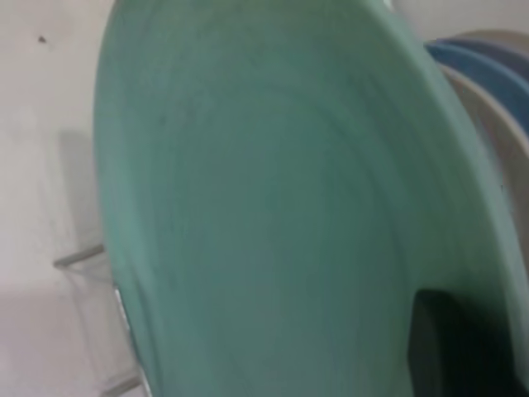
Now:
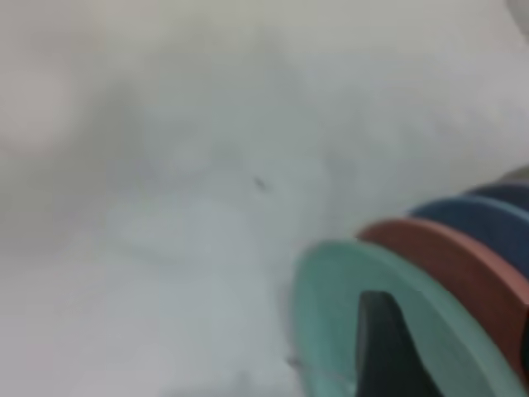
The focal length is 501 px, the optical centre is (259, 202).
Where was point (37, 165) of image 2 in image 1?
out of view
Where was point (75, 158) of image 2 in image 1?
out of view
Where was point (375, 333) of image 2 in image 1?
on the gripper
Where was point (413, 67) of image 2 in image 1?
out of view
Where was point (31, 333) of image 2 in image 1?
out of view
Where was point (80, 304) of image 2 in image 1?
out of view
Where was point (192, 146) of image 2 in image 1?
out of view
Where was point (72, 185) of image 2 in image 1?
out of view
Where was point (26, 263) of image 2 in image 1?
out of view
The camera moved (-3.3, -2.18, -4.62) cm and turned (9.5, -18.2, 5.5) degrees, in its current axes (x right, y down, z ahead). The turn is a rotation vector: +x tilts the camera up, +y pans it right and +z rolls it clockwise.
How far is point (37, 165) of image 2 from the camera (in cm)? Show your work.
In image 1: out of view, so can't triangulate
Estimated depth ≈ 38.5 cm
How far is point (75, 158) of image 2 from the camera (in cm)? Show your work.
In image 1: out of view, so can't triangulate
Estimated depth ≈ 39.3 cm
